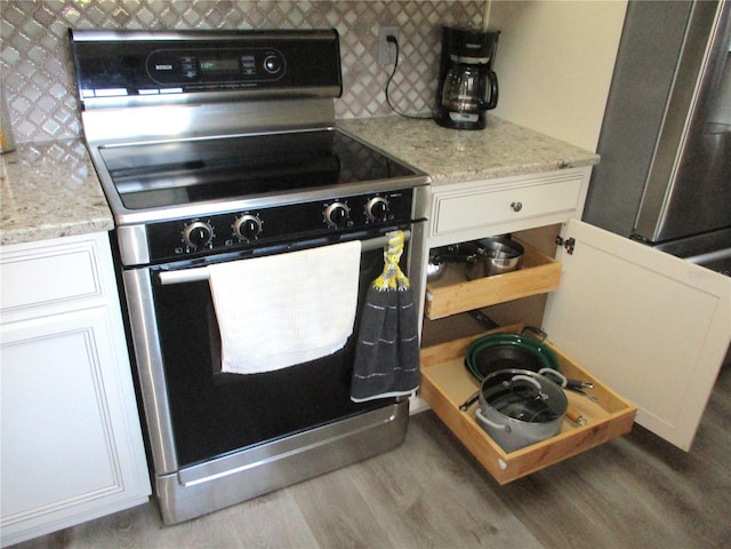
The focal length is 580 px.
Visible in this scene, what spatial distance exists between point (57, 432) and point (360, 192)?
2.86ft

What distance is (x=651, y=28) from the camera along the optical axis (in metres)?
1.53

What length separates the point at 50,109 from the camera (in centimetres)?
154

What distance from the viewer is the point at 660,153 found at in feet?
5.25

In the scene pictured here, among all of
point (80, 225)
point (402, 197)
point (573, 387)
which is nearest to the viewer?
point (80, 225)

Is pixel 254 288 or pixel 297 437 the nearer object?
pixel 254 288

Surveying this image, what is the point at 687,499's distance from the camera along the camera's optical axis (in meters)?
1.64

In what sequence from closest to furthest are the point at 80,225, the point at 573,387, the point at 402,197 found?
1. the point at 80,225
2. the point at 402,197
3. the point at 573,387

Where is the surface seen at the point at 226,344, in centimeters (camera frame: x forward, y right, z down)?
(127, -31, 15)

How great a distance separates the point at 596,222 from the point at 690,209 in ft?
0.85

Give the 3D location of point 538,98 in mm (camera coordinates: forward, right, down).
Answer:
(1900, 570, -578)

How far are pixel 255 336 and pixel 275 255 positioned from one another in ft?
0.62

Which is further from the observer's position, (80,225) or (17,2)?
(17,2)

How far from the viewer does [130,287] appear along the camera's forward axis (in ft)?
3.86

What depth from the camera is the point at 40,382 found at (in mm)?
1229

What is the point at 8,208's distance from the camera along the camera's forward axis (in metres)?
1.14

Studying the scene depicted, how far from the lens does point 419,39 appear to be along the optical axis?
76.8 inches

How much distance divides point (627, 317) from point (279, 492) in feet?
3.66

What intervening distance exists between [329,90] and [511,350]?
3.38 feet

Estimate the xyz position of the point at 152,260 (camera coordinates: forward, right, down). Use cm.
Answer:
(117, -43, -3)

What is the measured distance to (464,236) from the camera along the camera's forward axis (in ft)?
5.35

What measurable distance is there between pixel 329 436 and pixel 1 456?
0.79 metres
